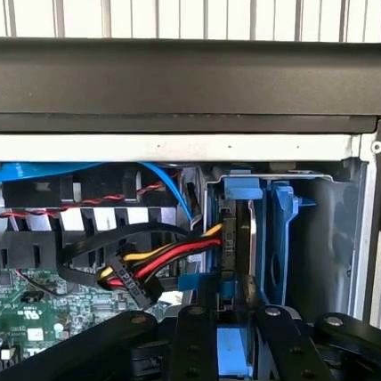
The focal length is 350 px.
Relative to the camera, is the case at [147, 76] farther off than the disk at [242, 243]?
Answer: no
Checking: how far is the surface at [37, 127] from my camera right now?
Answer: Roughly 13.8 centimetres from the viewpoint.
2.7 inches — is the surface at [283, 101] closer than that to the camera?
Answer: no
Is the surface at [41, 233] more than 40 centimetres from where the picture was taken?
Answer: no
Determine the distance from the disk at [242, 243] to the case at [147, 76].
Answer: 8.8 centimetres
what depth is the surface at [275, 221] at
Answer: The camera is 20.1 centimetres from the surface at [275, 221].
